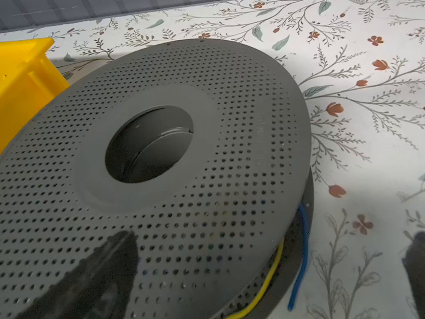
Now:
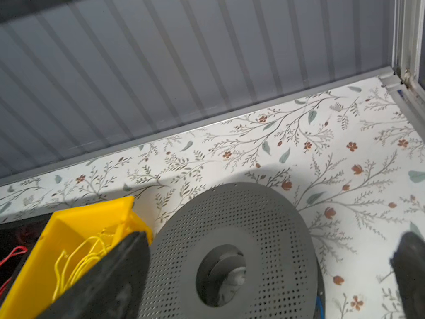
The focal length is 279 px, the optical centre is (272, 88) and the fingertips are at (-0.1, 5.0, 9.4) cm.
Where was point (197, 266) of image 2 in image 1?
[117, 128]
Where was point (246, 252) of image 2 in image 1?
[197, 116]
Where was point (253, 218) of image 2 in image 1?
[219, 78]
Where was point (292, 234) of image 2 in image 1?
[276, 101]
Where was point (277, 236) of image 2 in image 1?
[251, 101]
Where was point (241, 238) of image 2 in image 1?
[194, 99]
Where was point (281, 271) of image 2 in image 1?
[249, 146]
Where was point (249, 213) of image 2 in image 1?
[214, 71]
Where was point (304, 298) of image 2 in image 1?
[283, 187]
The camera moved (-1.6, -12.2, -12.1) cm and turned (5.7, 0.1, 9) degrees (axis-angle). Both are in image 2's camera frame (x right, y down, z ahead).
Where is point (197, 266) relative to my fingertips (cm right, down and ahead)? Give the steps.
In image 1: (117, 128)
Lens distortion: small, but non-square pixels can throw off triangulation
Depth ≈ 30.5 cm
Right of the camera ≈ -8.2 cm
Down from the camera ≈ 18.2 cm
From the fingertips = (right, down, depth) − fingertips = (-8.2, 18.2, 30.5) − (-0.1, 5.0, 9.4) = (-8.1, 13.2, 21.1) cm
Between the fingers? no
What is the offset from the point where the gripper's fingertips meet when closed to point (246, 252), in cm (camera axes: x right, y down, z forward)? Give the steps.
In image 1: (197, 116)
Lens distortion: small, but non-square pixels can throw off triangulation
Depth ≈ 30.2 cm
Right of the camera ≈ -2.9 cm
Down from the camera ≈ 16.6 cm
From the fingertips = (right, down, depth) − fingertips = (-2.9, 16.6, 30.2) − (-0.1, 5.0, 9.4) = (-2.8, 11.6, 20.8) cm
Between the fingers? no
